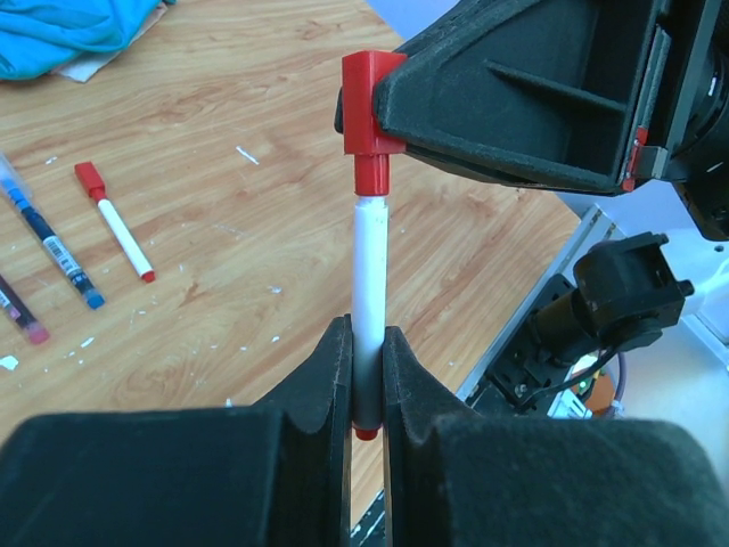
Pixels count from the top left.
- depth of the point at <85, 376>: 277 mm
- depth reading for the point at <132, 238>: 325 mm
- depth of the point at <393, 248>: 450 mm
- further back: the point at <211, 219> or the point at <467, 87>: the point at <211, 219>
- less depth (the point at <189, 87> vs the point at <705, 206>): the point at <705, 206>
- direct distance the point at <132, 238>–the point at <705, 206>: 363 mm
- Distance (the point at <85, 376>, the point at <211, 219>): 154 mm
